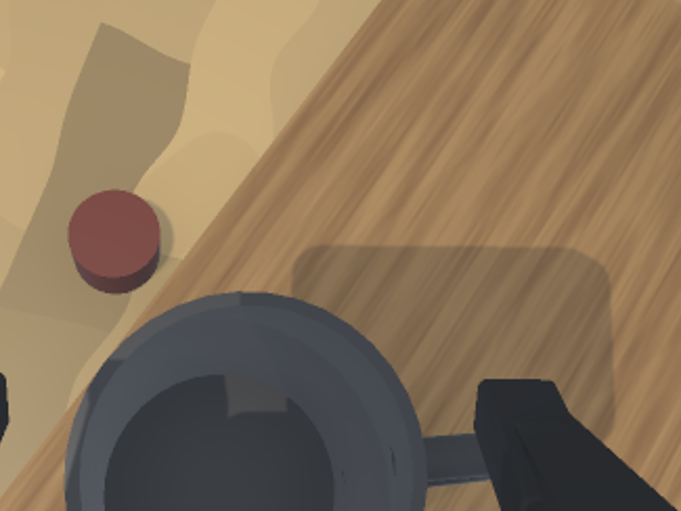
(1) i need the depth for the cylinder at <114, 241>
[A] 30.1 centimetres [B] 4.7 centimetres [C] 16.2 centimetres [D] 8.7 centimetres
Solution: [A]
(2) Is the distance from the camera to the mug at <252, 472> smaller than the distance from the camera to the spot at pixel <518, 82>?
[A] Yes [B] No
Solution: [A]
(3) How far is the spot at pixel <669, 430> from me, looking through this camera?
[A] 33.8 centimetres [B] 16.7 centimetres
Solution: [A]
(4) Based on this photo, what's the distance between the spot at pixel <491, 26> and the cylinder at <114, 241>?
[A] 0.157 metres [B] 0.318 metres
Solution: [A]
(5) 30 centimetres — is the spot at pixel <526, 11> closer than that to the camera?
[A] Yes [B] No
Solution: [B]
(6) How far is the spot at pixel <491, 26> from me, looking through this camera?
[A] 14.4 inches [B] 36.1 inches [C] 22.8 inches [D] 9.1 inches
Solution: [A]
